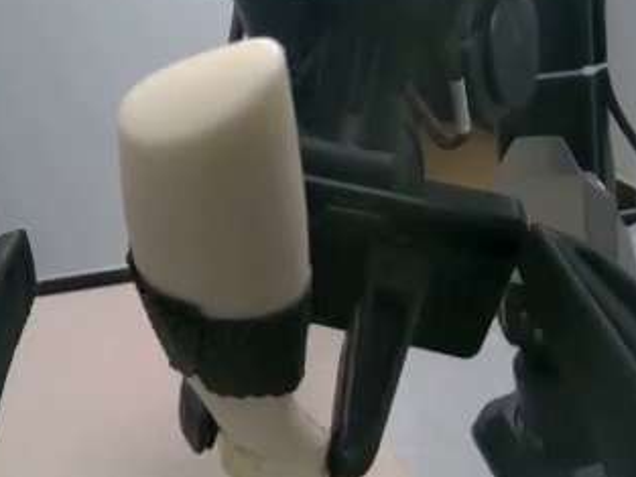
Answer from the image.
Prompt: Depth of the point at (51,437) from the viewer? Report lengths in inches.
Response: The point at (51,437) sits about 24.0 in away.

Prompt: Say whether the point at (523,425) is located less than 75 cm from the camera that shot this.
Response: Yep.

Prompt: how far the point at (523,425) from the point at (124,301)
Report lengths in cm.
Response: Close to 54.8 cm.

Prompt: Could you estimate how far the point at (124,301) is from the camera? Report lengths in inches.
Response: Close to 34.2 in.

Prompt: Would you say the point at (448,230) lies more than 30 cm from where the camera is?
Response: Nope.

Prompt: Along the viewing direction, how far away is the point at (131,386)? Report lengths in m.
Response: Around 0.689 m.

